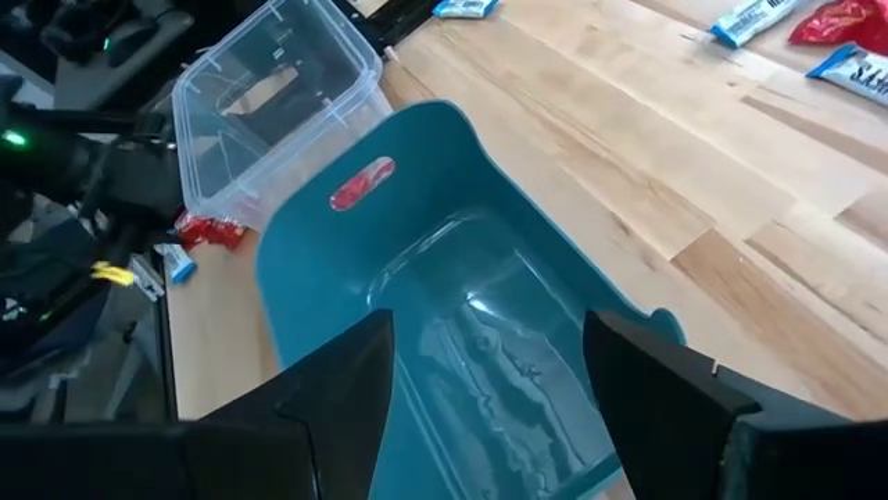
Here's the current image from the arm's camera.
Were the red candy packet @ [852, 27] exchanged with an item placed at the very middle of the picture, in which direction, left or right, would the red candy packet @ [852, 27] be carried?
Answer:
left
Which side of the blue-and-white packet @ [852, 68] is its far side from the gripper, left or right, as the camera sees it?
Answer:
right
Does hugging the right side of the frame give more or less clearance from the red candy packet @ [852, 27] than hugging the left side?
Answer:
less
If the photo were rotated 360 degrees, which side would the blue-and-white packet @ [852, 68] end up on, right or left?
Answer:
right
